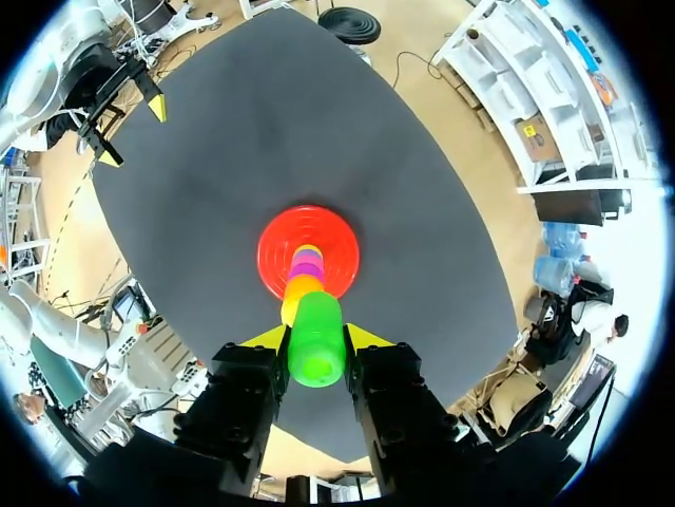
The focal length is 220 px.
<question>which of point [489, 338] and point [374, 86] does the camera see from farther away</question>
<answer>Point [489, 338]</answer>
<question>Determine whether point [502, 292] is located at a distance greater than 30 centimeters from the camera. Return a boolean.</question>
<answer>True</answer>
<question>Estimate the distance that separates point [502, 292] and point [224, 284].</question>
<answer>62.2 centimeters</answer>
<question>From the camera, how far is point [137, 241]?</question>
<answer>35.7 centimeters</answer>
<question>Point [224, 284] is how far from the camera?</question>
<answer>37.9 centimeters</answer>
<question>What's the camera's distance to point [506, 314]?</question>
<answer>41.8 centimeters</answer>
<question>How much distance lies between point [489, 338] and point [137, 241], point to point?</question>
<answer>86.8 centimeters</answer>
